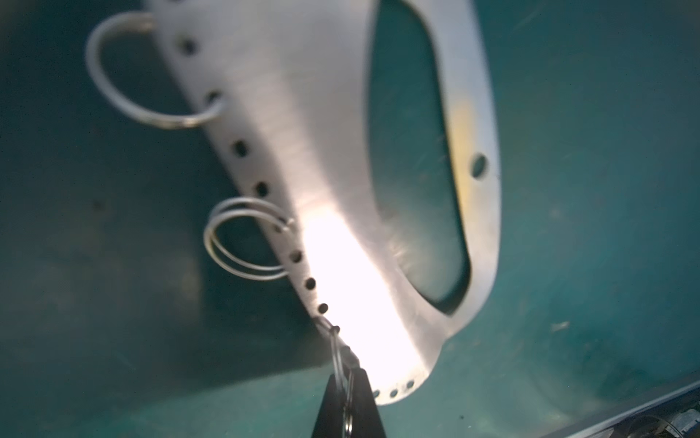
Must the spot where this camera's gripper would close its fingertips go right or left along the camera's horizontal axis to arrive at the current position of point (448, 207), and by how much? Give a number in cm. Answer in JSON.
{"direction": "right", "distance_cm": 4.1}

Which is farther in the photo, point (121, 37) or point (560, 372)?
point (560, 372)

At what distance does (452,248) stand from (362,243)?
41 millimetres

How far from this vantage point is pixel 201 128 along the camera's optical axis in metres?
0.063

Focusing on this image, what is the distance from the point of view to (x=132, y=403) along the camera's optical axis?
3.41 inches

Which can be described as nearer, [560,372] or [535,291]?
[535,291]

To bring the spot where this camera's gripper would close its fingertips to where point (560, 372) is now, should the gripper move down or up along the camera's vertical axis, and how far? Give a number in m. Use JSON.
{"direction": "down", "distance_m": 0.031}

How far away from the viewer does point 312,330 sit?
0.316 feet

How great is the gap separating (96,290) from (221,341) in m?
0.038

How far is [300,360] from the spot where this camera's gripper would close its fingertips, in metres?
0.019

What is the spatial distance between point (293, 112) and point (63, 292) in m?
0.079

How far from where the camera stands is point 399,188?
0.278 ft

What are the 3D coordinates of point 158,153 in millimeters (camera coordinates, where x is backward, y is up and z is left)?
(-62, 22, 47)

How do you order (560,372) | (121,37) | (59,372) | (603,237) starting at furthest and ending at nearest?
(560,372) → (603,237) → (59,372) → (121,37)

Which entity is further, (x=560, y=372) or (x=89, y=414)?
(x=560, y=372)

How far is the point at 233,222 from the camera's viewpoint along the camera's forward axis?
0.074 m

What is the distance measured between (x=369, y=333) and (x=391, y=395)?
0.043m

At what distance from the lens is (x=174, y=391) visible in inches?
3.53

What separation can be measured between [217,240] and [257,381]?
0.188 feet

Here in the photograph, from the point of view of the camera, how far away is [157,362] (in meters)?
0.084

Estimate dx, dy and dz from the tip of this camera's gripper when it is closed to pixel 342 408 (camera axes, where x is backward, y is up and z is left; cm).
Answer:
(1.7, 0.3, -0.1)

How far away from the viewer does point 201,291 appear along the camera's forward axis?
0.079 m

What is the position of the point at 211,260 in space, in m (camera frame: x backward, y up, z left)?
(-0.076, -0.004, 0.041)

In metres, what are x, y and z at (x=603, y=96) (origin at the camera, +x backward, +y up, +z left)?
(-0.094, 0.053, -0.099)

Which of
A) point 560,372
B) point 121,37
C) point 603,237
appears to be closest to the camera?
point 121,37

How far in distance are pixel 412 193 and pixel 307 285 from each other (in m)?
0.048

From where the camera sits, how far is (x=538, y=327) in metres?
0.141
